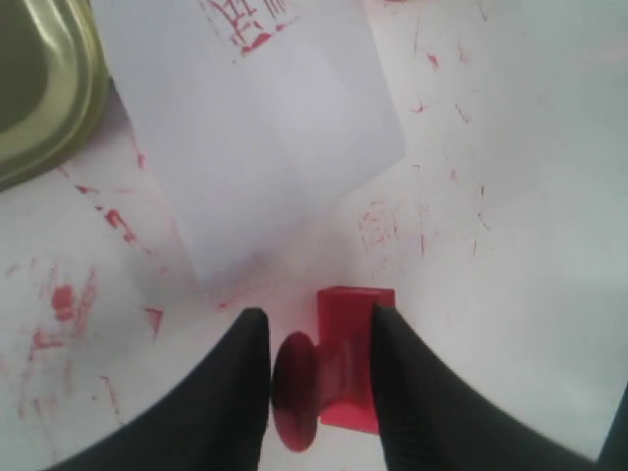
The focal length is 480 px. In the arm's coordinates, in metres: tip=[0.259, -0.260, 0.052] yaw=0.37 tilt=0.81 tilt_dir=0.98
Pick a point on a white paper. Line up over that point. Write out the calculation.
White paper: pixel (256, 147)
Where the gripper would land: (301, 338)
Offset right in the image ≈ 0.001 m
Offset up in the image ≈ 0.053 m
Image right, in the arm's axes = (cos(yaw), sin(yaw)) = (cos(0.37), sin(0.37)) = (0.932, 0.362)
Image up, in the arm's axes = (-sin(yaw), cos(yaw)) = (-0.362, 0.932)
Move = offset right × image right + offset up × image up = 0.001 × (0.932, 0.362) + 0.053 × (-0.362, 0.932) = (-0.018, 0.050) m
Target = tip + move = (0.259, -0.260) + (-0.018, 0.050) = (0.241, -0.210) m
Distance to move = √((-0.018)² + 0.050²) = 0.053 m
Already lined up (within 0.02 m)? 0.053 ≥ 0.02, so no
